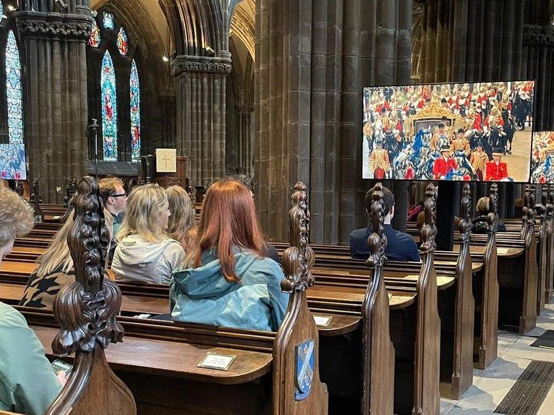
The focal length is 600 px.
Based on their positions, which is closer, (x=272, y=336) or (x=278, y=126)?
(x=272, y=336)

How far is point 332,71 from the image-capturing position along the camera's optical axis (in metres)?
8.16

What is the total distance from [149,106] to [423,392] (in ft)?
89.1

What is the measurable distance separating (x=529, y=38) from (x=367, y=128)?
14.1 metres

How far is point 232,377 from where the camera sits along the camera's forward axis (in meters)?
1.96

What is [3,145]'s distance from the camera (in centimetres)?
1088

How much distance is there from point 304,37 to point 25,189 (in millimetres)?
11381

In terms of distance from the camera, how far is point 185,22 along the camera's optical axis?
21.4m

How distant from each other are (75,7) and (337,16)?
11.7 m

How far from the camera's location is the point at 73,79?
17259 millimetres

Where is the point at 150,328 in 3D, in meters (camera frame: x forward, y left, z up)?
(2.47, 0.52, -0.50)

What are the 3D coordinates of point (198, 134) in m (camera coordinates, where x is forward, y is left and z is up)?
(21.10, 2.74, 2.56)

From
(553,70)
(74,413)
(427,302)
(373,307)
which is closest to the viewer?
(74,413)

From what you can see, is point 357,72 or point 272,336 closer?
point 272,336

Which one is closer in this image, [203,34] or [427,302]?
[427,302]

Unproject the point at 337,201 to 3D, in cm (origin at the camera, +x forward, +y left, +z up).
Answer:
(825, -83, 9)

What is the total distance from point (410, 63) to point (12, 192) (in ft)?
25.4

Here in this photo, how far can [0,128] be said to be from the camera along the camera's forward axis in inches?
907

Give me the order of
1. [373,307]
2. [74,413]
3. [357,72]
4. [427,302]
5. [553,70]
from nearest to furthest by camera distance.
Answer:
[74,413]
[373,307]
[427,302]
[357,72]
[553,70]

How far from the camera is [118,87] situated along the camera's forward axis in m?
28.5

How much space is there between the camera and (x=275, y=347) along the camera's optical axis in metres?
2.09

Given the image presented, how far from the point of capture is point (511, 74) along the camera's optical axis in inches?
576

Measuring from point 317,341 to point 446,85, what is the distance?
4453mm
